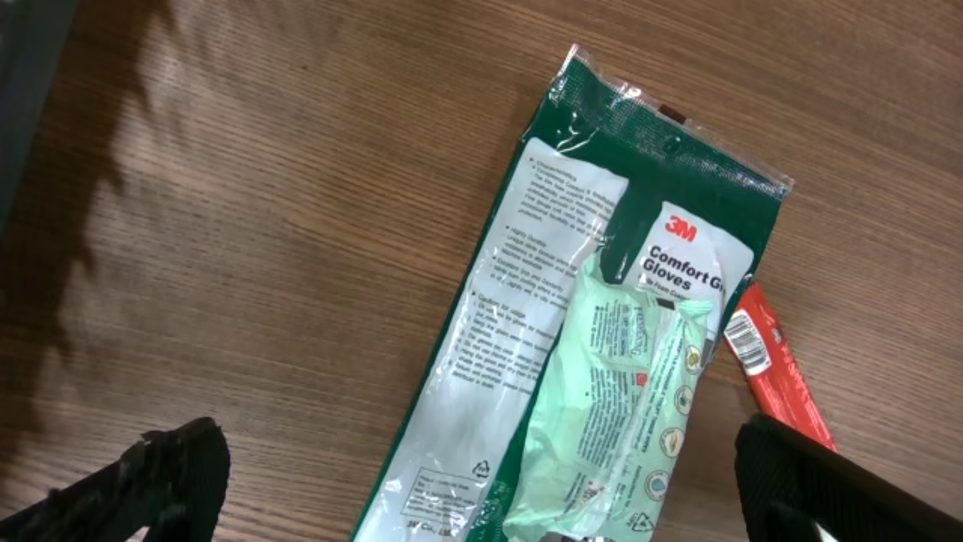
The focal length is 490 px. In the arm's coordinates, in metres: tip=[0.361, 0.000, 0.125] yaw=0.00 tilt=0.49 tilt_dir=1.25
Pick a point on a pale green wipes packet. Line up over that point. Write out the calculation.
Pale green wipes packet: at (613, 404)
Spot straight below the gripper: (435, 351)
Error right in the picture ≈ 0.071 m
Error up in the picture ≈ -0.019 m
Picture right, in the arm's axes = (cos(yaw), sin(yaw)) = (cos(0.00), sin(0.00)) = (1.000, 0.000)
Picture up, in the arm's axes = (-sin(yaw), cos(yaw)) = (0.000, 1.000)
Move = error right × picture right + error up × picture up = 0.071 × (1.000, 0.000) + (-0.019) × (0.000, 1.000) = (0.071, -0.019) m
New position = tip + move = (0.361, 0.000) + (0.071, -0.019) = (0.432, -0.019) m
Distance to move = √(0.071² + (-0.019)²) = 0.073 m
Lined up before the move (within 0.02 m)? 0.073 ≥ 0.02, so no
